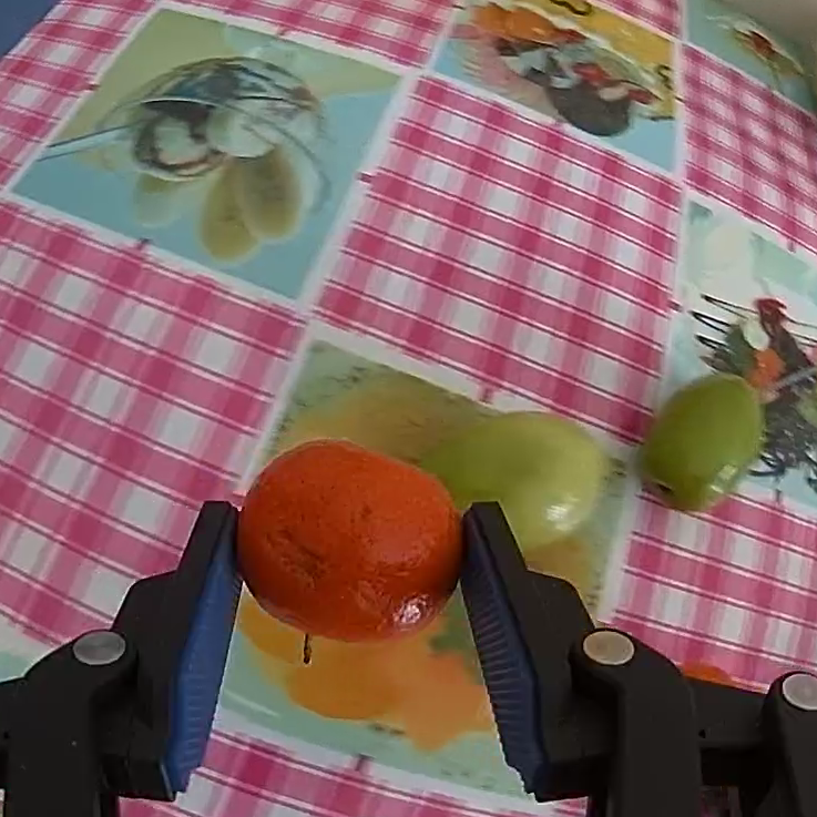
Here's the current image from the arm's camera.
<question>Is the orange at pixel 350,548 more than 1 inch in width?</question>
<answer>yep</answer>
<question>Estimate how far from the lens the orange at pixel 350,548 is. Measure in inches. Answer in a sentence.</question>
<answer>It's 4.0 inches away.</answer>
<question>I'd like the distance from the camera to the green fruit at pixel 708,428. Measure in inches. Answer in a sentence.</question>
<answer>The camera is 7.3 inches from the green fruit at pixel 708,428.</answer>
